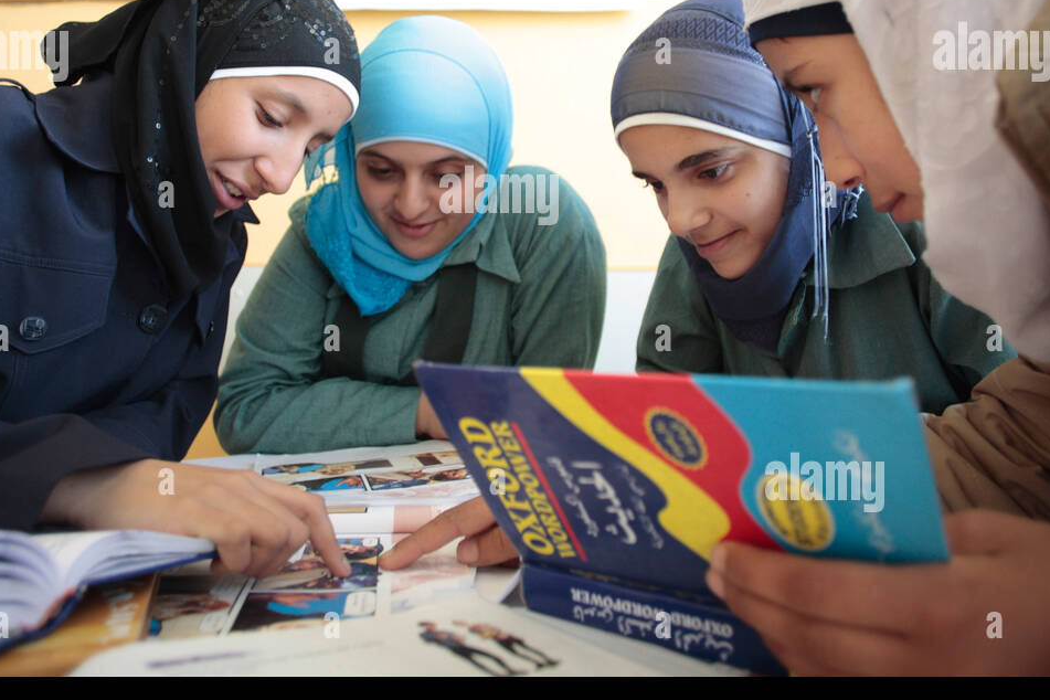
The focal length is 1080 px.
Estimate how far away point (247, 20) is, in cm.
84.2
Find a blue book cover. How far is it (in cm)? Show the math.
Location: (691, 470)
Edges: (459, 449), (933, 488)
Size in pixels = √((933 - 459)² + (488 - 449)²) = 476 px
Physical size ≈ 19.6 cm
Distance from the camera = focal length × physical size / size in pixels = 1080 × 19.6 / 476 = 44.5 cm
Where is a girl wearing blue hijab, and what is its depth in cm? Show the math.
Location: (413, 258)
Edges: (293, 448), (508, 82)
Size in pixels = √((508 - 293)² + (448 - 82)²) = 424 px
Physical size ≈ 42.1 cm
Distance from the camera = focal length × physical size / size in pixels = 1080 × 42.1 / 424 = 107.2 cm
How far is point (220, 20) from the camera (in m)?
0.840
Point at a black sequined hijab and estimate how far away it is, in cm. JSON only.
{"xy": [178, 73], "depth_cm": 80.1}
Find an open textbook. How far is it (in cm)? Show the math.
Location: (396, 647)
Edges: (81, 670), (712, 665)
Size in pixels = √((712 - 81)² + (670 - 665)²) = 631 px
Physical size ≈ 27.6 cm
Distance from the camera = focal length × physical size / size in pixels = 1080 × 27.6 / 631 = 47.2 cm
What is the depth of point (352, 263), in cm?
106.1
